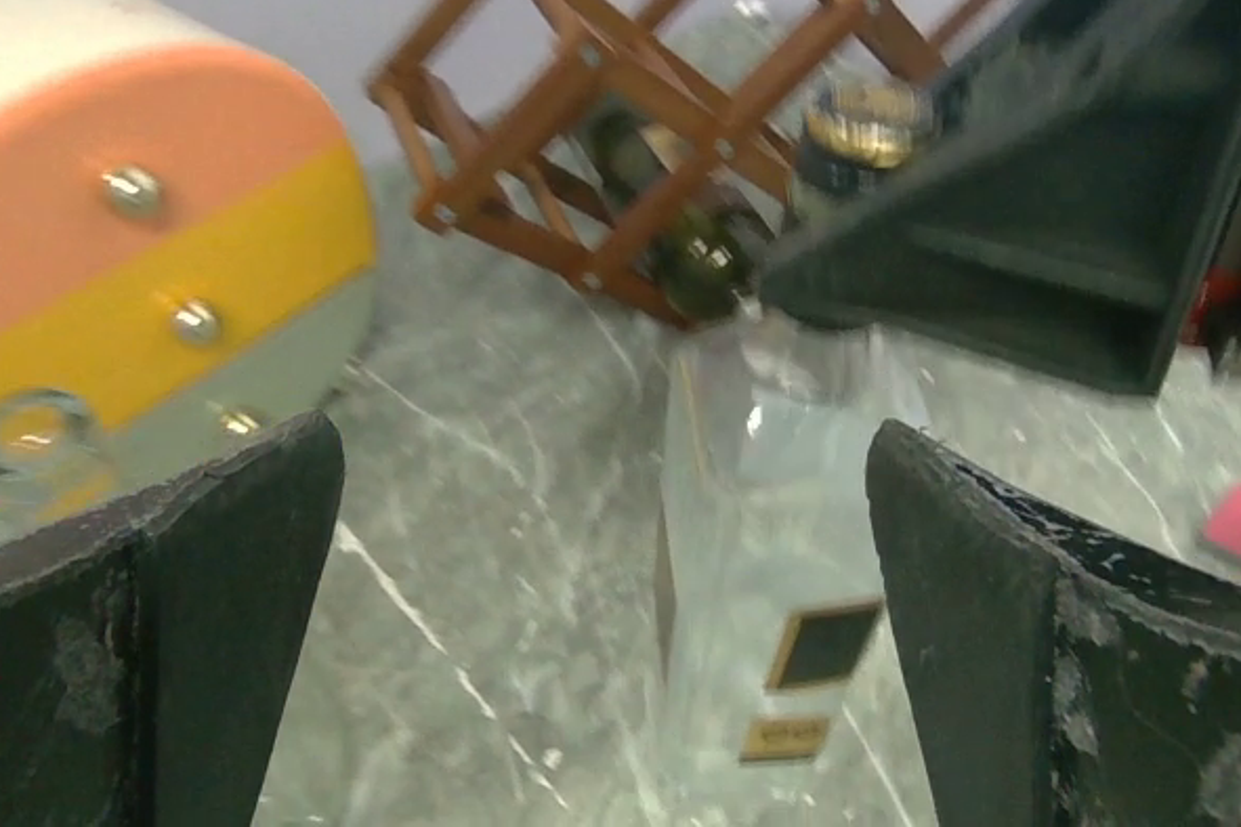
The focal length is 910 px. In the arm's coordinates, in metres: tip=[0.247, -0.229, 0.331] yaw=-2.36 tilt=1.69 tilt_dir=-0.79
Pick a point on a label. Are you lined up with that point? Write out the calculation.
Label: at (786, 741)
Spot straight below the gripper: below the image
Offset right in the image ≈ 0.064 m
Offset up in the image ≈ 0.029 m
Image right, in the arm's axes = (cos(yaw), sin(yaw)) = (cos(-2.36), sin(-2.36)) = (-0.710, -0.704)
Image up, in the arm's axes = (-sin(yaw), cos(yaw)) = (0.704, -0.710)
Move = offset right × image right + offset up × image up = 0.064 × (-0.710, -0.704) + 0.029 × (0.704, -0.710) = (-0.025, -0.066) m
Goal = tip + move = (0.247, -0.229) + (-0.025, -0.066) = (0.222, -0.295) m
Length of the move = √((-0.025)² + (-0.066)²) = 0.071 m
Lined up (within 0.02 m)? 0.071 ≥ 0.02, so no
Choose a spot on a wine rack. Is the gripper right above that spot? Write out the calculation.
Wine rack: at (612, 61)
Spot straight below the gripper: below the image
Offset right in the image ≈ -0.005 m
Offset up in the image ≈ 0.304 m
Image right, in the arm's axes = (cos(yaw), sin(yaw)) = (cos(-2.36), sin(-2.36)) = (-0.710, -0.704)
Image up, in the arm's axes = (-sin(yaw), cos(yaw)) = (0.704, -0.710)
Move = offset right × image right + offset up × image up = -0.005 × (-0.710, -0.704) + 0.304 × (0.704, -0.710) = (0.218, -0.212) m
Goal = tip + move = (0.247, -0.229) + (0.218, -0.212) = (0.465, -0.441) m
Length of the move = √(0.218² + (-0.212)²) = 0.304 m
Lined up (within 0.02 m)? 0.304 ≥ 0.02, so no
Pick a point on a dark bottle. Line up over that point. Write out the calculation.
Dark bottle: at (704, 250)
Spot straight below the gripper: below the image
Offset right in the image ≈ 0.049 m
Offset up in the image ≈ 0.308 m
Image right, in the arm's axes = (cos(yaw), sin(yaw)) = (cos(-2.36), sin(-2.36)) = (-0.710, -0.704)
Image up, in the arm's axes = (-sin(yaw), cos(yaw)) = (0.704, -0.710)
Move = offset right × image right + offset up × image up = 0.049 × (-0.710, -0.704) + 0.308 × (0.704, -0.710) = (0.182, -0.253) m
Goal = tip + move = (0.247, -0.229) + (0.182, -0.253) = (0.429, -0.482) m
Length of the move = √(0.182² + (-0.253)²) = 0.312 m
Lined up to begin with (within 0.02 m)? 0.312 ≥ 0.02, so no
